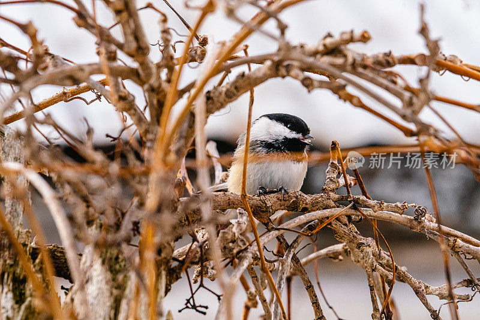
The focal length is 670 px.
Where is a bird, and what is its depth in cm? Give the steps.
Location: (272, 156)
Edge pixels: (239, 193), (302, 120)
Apparent size = √((302 − 239)² + (193 − 120)²) = 96 px
Real size ≈ 5.6 cm
Distance from the camera = focal length × real size ÷ apparent size = 670 × 5.6 ÷ 96 = 39.1 cm
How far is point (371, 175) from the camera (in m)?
0.510
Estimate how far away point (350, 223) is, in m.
0.295
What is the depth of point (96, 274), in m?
0.227
